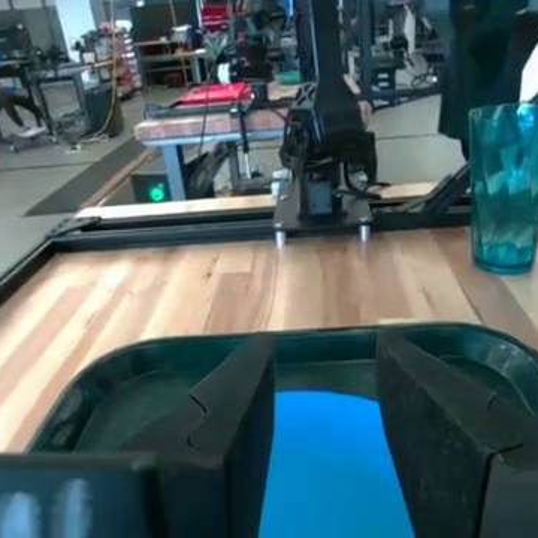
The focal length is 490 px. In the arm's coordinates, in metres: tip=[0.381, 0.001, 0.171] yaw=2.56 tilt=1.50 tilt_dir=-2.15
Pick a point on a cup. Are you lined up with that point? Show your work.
Cup: pixel (517, 132)
Where the gripper would land if it went straight down: below the picture
Gap right in the picture: about 0.200 m
Gap up in the picture: about 0.365 m
Picture right, in the arm's axes = (cos(yaw), sin(yaw)) = (cos(2.56), sin(2.56)) = (-0.836, 0.549)
Picture up, in the arm's axes = (-sin(yaw), cos(yaw)) = (-0.549, -0.836)
Move = gap right * picture right + gap up * picture up = 0.200 * (-0.836, 0.549) + 0.365 * (-0.549, -0.836) = (-0.368, -0.195) m
New position = tip + move = (0.381, 0.001) + (-0.368, -0.195) = (0.013, -0.194) m
Length of the move = sqrt((-0.368)^2 + (-0.195)^2) = 0.416 m
Lined up (within 0.02 m)? 0.416 >= 0.02, so no
